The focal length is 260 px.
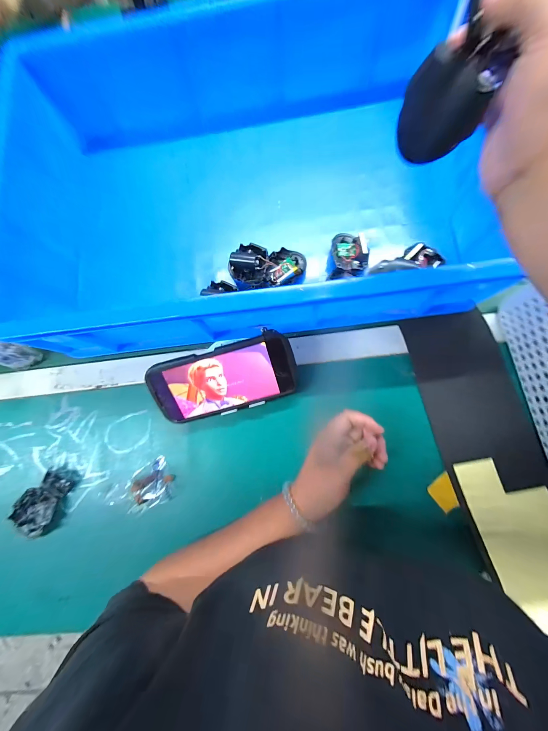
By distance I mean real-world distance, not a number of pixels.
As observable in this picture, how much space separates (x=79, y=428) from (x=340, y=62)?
65.4 cm

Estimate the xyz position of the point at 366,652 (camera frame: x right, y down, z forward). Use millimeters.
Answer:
(62, 192, 175)

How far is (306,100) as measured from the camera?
1.392 ft

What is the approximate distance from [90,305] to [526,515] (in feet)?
2.13

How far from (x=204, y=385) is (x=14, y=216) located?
1.032ft

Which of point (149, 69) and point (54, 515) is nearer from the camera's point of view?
point (54, 515)

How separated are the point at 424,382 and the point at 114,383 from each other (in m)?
0.43

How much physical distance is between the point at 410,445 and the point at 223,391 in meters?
0.25

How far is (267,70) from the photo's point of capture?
39.8 cm

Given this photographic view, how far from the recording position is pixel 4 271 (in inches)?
11.72

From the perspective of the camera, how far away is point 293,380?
31.9 centimetres

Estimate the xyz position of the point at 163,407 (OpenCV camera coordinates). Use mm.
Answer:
(-136, 52, 321)

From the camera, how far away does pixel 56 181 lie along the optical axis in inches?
15.24

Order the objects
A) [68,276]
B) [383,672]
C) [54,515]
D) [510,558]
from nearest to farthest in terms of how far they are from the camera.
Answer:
[383,672]
[510,558]
[54,515]
[68,276]

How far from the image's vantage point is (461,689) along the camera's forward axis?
0.511 ft

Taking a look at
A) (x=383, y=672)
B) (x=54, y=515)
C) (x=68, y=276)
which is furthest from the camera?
(x=68, y=276)

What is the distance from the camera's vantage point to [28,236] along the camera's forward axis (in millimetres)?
334

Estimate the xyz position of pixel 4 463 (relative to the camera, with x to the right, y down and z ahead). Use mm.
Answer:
(-373, 136, 360)

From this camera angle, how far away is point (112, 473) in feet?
1.15

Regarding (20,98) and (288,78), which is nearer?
(20,98)

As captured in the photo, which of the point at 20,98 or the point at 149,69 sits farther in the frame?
the point at 149,69

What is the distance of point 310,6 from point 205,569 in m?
0.70

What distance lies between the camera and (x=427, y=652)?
178 mm
